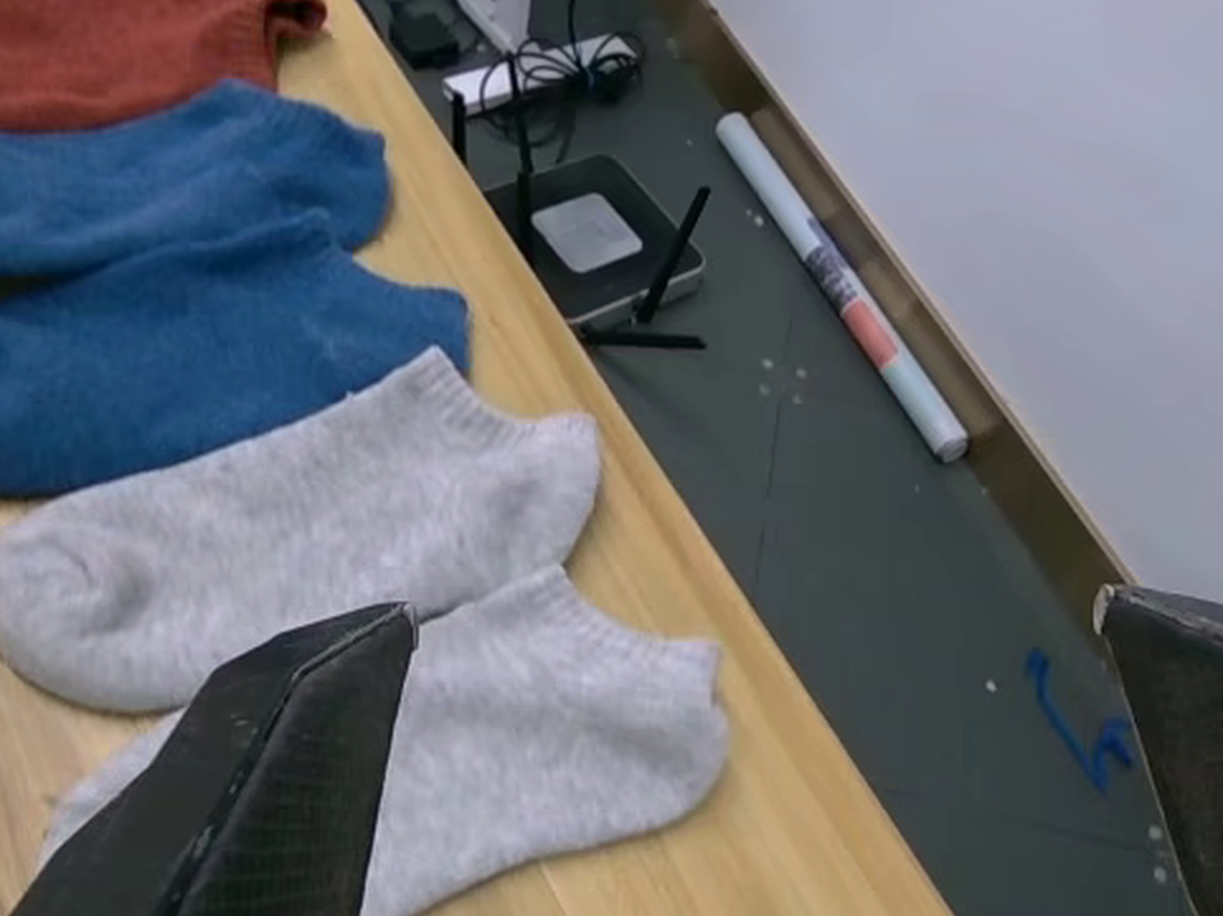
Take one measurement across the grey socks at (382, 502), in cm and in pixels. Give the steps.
Physical size ≈ 19.4 cm
Opposite edges: (2, 654), (589, 420)
Size in pixels = √((589 − 2)² + (654 − 420)²) = 632 px
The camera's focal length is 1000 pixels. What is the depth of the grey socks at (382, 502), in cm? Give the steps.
Depth = focal length × physical size / size in pixels = 1000 × 19.4 / 632 = 30.7 cm
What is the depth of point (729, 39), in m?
1.401
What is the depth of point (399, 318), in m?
0.370
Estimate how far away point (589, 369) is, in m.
0.389
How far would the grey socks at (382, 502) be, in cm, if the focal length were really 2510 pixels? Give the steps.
Depth = focal length × physical size / size in pixels = 2510 × 19.4 / 632 = 77.0 cm
